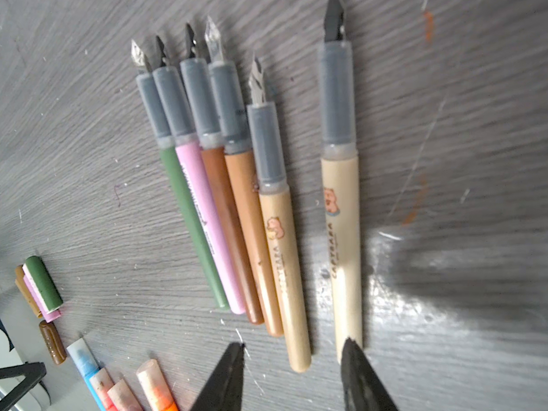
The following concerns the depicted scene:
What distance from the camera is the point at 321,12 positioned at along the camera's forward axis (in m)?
0.088

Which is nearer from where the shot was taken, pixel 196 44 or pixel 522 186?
pixel 522 186

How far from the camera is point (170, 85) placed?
0.125 meters

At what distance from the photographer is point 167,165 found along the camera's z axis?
0.468ft

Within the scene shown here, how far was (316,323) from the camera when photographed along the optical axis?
0.436 ft

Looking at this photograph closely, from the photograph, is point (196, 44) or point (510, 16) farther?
point (196, 44)

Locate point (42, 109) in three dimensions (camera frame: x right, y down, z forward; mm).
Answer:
(-167, -66, 227)

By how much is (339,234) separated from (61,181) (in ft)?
0.788

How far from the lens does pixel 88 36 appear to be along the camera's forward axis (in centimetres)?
16.4

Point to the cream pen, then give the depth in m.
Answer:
(341, 217), 0.094 m

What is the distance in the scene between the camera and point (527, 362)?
3.42 inches

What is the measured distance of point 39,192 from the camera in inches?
11.18

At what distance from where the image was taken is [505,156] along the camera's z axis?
0.073 meters

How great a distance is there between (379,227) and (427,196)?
1.9 centimetres

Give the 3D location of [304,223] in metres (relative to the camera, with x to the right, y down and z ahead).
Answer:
(0.013, 0.007, 0.119)

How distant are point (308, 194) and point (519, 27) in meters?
0.075

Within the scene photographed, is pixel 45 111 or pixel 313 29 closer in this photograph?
pixel 313 29

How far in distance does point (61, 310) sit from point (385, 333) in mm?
391
